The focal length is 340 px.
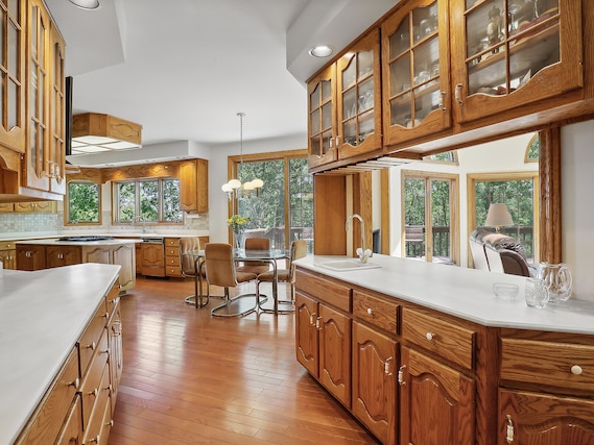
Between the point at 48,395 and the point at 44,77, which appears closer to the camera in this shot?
the point at 48,395

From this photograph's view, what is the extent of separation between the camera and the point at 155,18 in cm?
259

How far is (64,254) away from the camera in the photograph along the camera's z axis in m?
5.04

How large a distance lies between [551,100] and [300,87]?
3.22 m

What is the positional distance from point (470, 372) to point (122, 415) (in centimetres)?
206

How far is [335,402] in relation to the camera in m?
2.25

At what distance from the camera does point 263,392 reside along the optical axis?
2397 millimetres

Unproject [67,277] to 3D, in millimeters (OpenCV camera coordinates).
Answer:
(-1465, 354, 2210)

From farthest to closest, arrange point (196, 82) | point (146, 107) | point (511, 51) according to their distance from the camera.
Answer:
point (146, 107) > point (196, 82) > point (511, 51)

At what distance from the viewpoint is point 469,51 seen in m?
1.46

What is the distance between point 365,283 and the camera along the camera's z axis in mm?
1824

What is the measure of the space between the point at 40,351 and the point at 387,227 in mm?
2768

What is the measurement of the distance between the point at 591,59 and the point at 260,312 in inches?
158

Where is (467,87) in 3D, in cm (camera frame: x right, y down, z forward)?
(75, -60, 147)

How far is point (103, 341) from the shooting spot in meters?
1.76

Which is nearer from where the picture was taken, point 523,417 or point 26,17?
point 523,417

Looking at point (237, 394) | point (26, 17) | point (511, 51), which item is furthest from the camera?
point (237, 394)

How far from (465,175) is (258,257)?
12.7 ft

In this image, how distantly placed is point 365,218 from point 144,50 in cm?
251

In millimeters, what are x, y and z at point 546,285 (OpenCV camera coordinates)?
(996, 250, 1320)

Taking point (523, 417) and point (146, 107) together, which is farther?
point (146, 107)

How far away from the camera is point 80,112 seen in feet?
16.0

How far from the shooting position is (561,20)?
1.13 m
